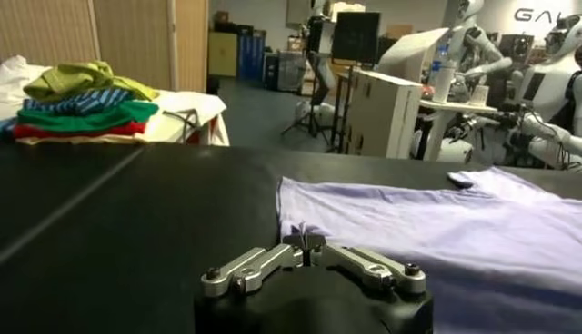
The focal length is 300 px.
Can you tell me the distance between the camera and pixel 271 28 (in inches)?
281.33

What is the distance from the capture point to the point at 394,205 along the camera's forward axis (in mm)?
450

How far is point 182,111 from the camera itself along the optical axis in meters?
0.863

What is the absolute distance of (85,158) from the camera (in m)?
0.523

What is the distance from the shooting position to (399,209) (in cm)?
44.0

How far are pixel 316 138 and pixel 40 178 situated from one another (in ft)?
10.333

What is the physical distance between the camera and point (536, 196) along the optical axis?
52.8 centimetres

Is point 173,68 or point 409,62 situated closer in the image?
point 173,68

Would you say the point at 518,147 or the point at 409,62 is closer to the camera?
the point at 518,147

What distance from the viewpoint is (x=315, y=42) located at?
3019 millimetres

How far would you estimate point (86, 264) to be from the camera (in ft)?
0.962

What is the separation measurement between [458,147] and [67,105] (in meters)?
3.010

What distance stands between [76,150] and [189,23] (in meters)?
2.010

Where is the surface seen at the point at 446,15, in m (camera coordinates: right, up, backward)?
(3.357, 3.283, -6.391)

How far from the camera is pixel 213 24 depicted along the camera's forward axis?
7.263m

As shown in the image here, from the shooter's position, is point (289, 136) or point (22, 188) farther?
point (289, 136)

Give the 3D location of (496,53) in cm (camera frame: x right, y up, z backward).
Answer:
(170.5, 95.4, -245.5)

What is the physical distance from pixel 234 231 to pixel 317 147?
2.865 meters

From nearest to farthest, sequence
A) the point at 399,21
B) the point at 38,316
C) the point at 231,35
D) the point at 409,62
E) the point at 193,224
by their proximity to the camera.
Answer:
the point at 38,316
the point at 193,224
the point at 409,62
the point at 399,21
the point at 231,35

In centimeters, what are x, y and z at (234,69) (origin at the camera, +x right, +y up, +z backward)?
(-146.5, 252.6, -764.4)

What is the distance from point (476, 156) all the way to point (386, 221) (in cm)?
344.1

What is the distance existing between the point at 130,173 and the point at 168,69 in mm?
1719

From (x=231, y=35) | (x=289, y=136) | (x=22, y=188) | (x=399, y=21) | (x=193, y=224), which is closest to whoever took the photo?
(x=193, y=224)
